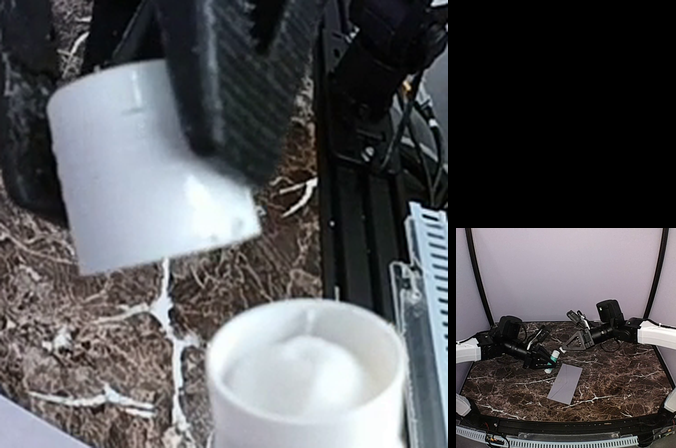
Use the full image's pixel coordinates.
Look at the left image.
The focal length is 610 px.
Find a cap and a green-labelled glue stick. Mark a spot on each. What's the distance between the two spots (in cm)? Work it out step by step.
Cap: pixel (147, 190), depth ≈ 6.5 cm
Green-labelled glue stick: pixel (307, 418), depth ≈ 5.4 cm
Offset across the image ≈ 2.7 cm
Depth offset = 6.5 − 5.4 = 1.1 cm
Distance = √(offset across the image² + depth offset²) = √(2.7² + 1.1²) = 2.9 cm
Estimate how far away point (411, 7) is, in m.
0.479
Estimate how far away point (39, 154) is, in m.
0.074
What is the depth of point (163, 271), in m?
0.383
